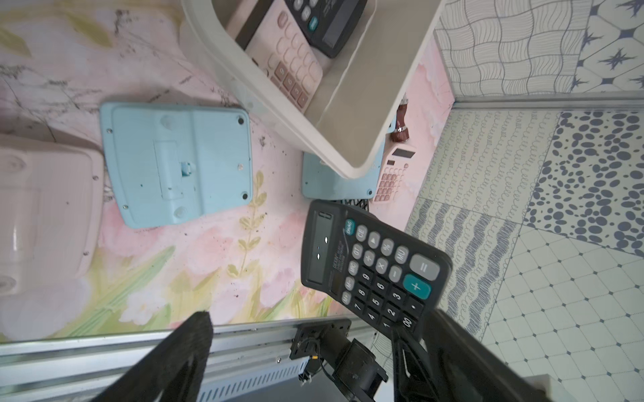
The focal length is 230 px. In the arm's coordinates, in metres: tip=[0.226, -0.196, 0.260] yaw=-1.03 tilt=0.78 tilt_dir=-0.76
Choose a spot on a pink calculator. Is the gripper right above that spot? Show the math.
Pink calculator: pixel (262, 27)
Where the gripper would land: (182, 204)
Offset right in the image ≈ 0.106 m
Offset up in the image ≈ 0.177 m
Image right, in the arm's axes = (cos(yaw), sin(yaw)) = (cos(-1.03), sin(-1.03)) = (0.515, -0.857)
Image up, in the arm's axes = (-sin(yaw), cos(yaw)) = (0.857, 0.515)
Move = offset right × image right + offset up × image up = 0.106 × (0.515, -0.857) + 0.177 × (0.857, 0.515) = (0.206, 0.000) m
Target = tip + move = (0.226, -0.196) + (0.206, 0.000) = (0.432, -0.196) m
Distance to move = √(0.206² + 0.000²) = 0.206 m
Lined up (within 0.02 m)? 0.206 ≥ 0.02, so no
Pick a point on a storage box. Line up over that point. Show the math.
Storage box: pixel (323, 138)
Where the gripper would land: (182, 204)
Offset right in the image ≈ 0.096 m
Offset up in the image ≈ 0.065 m
Image right, in the arm's axes = (cos(yaw), sin(yaw)) = (cos(-1.03), sin(-1.03)) = (0.515, -0.857)
Image up, in the arm's axes = (-sin(yaw), cos(yaw)) = (0.857, 0.515)
Move = offset right × image right + offset up × image up = 0.096 × (0.515, -0.857) + 0.065 × (0.857, 0.515) = (0.105, -0.049) m
Target = tip + move = (0.226, -0.196) + (0.105, -0.049) = (0.331, -0.245) m
Distance to move = √(0.105² + (-0.049)²) = 0.116 m
Lined up already (within 0.02 m)? 0.116 ≥ 0.02, so no
